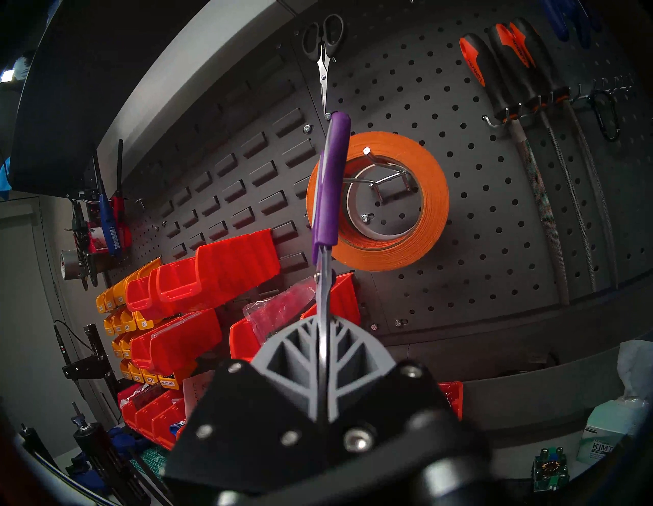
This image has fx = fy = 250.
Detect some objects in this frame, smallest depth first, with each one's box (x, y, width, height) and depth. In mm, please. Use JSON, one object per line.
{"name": "orange tape roll", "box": [306, 132, 143, 139], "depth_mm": 211}
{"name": "file with black-orange handle", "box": [459, 33, 60, 89], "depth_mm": 215}
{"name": "black handled scissors", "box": [302, 14, 43, 101], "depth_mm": 267}
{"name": "red plastic bin", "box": [438, 382, 25, 38], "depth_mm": 278}
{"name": "pink plastic bag", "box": [243, 277, 73, 69], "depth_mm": 286}
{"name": "red plastic bin", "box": [156, 229, 124, 83], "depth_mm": 293}
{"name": "red plastic bin", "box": [300, 273, 61, 52], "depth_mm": 309}
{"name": "red plastic bin", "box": [126, 268, 55, 52], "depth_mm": 390}
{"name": "red plastic bin", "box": [131, 308, 91, 68], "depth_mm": 397}
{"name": "red plastic bin", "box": [152, 399, 34, 51], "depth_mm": 414}
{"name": "red plastic bin", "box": [135, 390, 48, 52], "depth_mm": 460}
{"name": "yellow plastic bin", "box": [158, 361, 39, 29], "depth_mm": 513}
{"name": "yellow plastic bin", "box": [121, 309, 16, 23], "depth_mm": 570}
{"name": "yellow plastic bin", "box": [141, 369, 18, 15], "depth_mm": 580}
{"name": "yellow plastic bin", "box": [128, 361, 16, 22], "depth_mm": 628}
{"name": "yellow plastic bin", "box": [120, 359, 12, 21], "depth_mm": 698}

